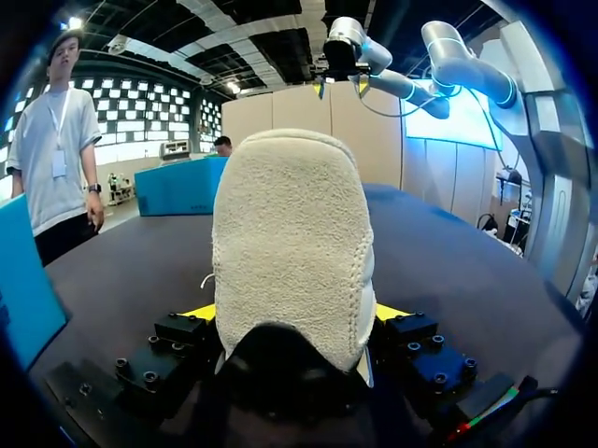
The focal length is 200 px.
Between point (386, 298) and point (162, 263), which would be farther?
point (162, 263)

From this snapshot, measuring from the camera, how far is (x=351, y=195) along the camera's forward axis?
0.08 metres

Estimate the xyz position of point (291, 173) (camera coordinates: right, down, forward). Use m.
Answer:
(-0.002, -0.022, 0.075)

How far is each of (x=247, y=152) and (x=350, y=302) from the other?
2.92 inches

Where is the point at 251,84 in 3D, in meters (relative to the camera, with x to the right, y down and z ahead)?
(-1.509, -4.784, 5.148)

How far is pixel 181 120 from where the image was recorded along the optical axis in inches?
202.74

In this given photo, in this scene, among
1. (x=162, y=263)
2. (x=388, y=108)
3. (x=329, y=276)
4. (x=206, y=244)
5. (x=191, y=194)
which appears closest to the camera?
(x=329, y=276)

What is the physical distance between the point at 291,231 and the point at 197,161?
0.45 meters

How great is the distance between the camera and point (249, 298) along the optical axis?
74 mm

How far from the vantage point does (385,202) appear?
1.824 ft

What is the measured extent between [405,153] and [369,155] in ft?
1.41

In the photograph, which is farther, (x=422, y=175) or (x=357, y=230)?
(x=422, y=175)

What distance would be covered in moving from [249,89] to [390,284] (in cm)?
722.7

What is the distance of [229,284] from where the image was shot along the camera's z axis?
76 millimetres

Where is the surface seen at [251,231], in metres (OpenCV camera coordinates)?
(-0.018, 0.001, 0.076)

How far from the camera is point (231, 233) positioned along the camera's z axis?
0.08 metres

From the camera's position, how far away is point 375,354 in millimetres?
81

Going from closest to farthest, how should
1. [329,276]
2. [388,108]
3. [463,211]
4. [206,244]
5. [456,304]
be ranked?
1. [329,276]
2. [456,304]
3. [206,244]
4. [388,108]
5. [463,211]

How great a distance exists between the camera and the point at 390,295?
6.38 inches

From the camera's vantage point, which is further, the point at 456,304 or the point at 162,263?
the point at 162,263

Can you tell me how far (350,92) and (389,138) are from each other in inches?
27.25

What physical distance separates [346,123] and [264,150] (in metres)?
2.29

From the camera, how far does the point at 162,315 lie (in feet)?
0.43
